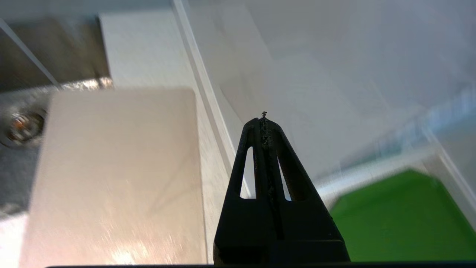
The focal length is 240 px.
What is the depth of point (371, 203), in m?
0.450
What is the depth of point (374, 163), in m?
0.457
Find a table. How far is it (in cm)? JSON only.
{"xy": [214, 156], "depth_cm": 44.4}
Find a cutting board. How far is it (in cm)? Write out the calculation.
Position in the image: (115, 174)
Edge pixels: (35, 180), (200, 175)
Size in the image = √((200 - 35)² + (180 - 175)²) = 165 px
Real size ≈ 25.8 cm
Distance from the camera = focal length × real size / size in the image = 240 × 25.8 / 165 = 37.5 cm
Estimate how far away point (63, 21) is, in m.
0.533
